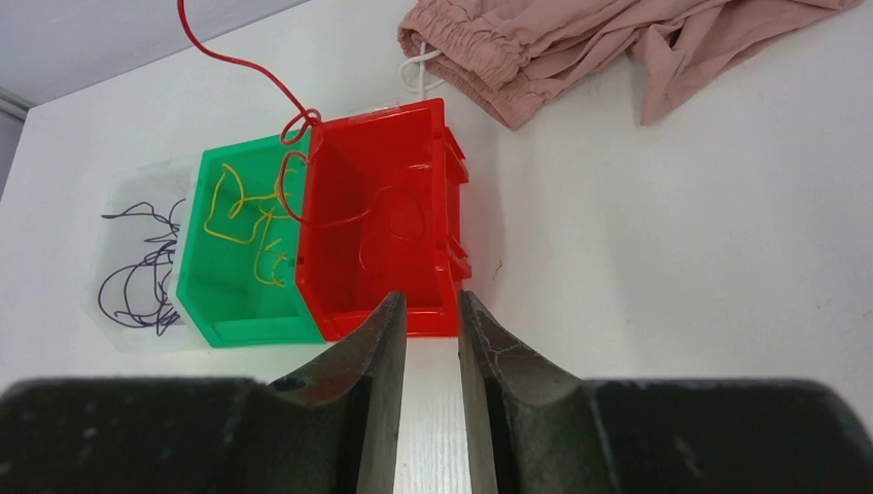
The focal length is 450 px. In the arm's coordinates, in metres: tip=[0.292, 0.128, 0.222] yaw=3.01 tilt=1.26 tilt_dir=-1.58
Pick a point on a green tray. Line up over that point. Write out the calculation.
Green tray: pixel (235, 316)
Spot straight below the gripper: (531, 361)
Error right in the picture: about -0.271 m
Error up in the picture: about 0.050 m
Picture right, in the arm's axes = (cos(yaw), sin(yaw)) = (cos(3.01), sin(3.01)) = (-0.991, 0.131)
Picture up, in the arm's axes = (-sin(yaw), cos(yaw)) = (-0.131, -0.991)
Move = error right * picture right + error up * picture up = -0.271 * (-0.991, 0.131) + 0.050 * (-0.131, -0.991) = (0.262, -0.085) m
Goal = tip + move = (0.292, 0.128) + (0.262, -0.085) = (0.554, 0.043) m
Length of the move = sqrt(0.262^2 + (-0.085)^2) = 0.275 m
Lined up to begin with (within 0.02 m)? 0.275 >= 0.02, so no
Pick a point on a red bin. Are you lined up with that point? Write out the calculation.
Red bin: pixel (386, 165)
Spot straight below the gripper: (531, 361)
Error right in the picture: about -0.118 m
Error up in the picture: about 0.183 m
Picture right, in the arm's axes = (cos(yaw), sin(yaw)) = (cos(3.01), sin(3.01)) = (-0.991, 0.131)
Picture up, in the arm's axes = (-sin(yaw), cos(yaw)) = (-0.131, -0.991)
Move = error right * picture right + error up * picture up = -0.118 * (-0.991, 0.131) + 0.183 * (-0.131, -0.991) = (0.093, -0.197) m
Goal = tip + move = (0.292, 0.128) + (0.093, -0.197) = (0.385, -0.069) m
Length of the move = sqrt(0.093^2 + (-0.197)^2) = 0.218 m
Lined up (within 0.02 m)? 0.218 >= 0.02, so no
